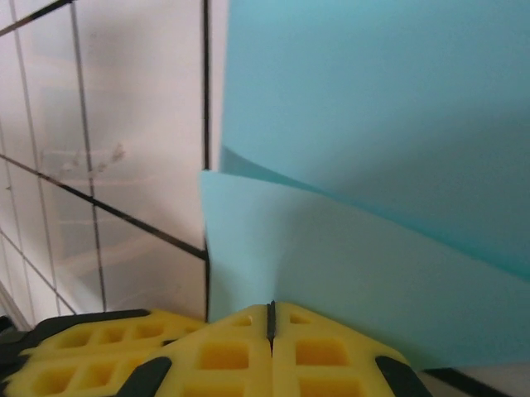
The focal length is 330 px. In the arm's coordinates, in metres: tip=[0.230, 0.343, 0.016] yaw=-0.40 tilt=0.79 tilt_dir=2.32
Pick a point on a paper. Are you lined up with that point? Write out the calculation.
Paper: pixel (284, 243)
Going straight down, the gripper lands at: (283, 315)
Offset right in the picture ≈ 0.001 m
Offset up in the picture ≈ 0.023 m
Picture right, in the arm's axes = (cos(yaw), sin(yaw)) = (cos(-0.40), sin(-0.40)) = (0.921, -0.389)
Picture up, in the arm's axes = (-sin(yaw), cos(yaw)) = (0.389, 0.921)
Move = offset right × picture right + offset up × picture up = 0.001 × (0.921, -0.389) + 0.023 × (0.389, 0.921) = (0.010, 0.021) m
New position = tip + move = (0.230, 0.343) + (0.010, 0.021) = (0.240, 0.364) m
Length of the move = √(0.010² + 0.021²) = 0.023 m
Lined up (within 0.02 m)? 0.023 ≥ 0.02, so no
